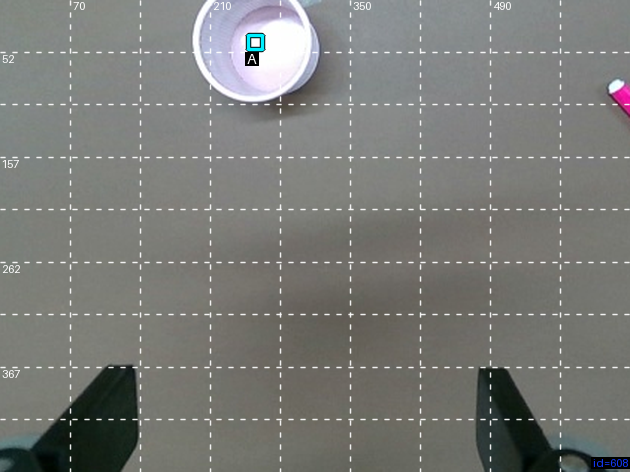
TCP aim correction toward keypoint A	left: 7.1 cm, up: 13.8 cm
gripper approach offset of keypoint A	37.2 cm
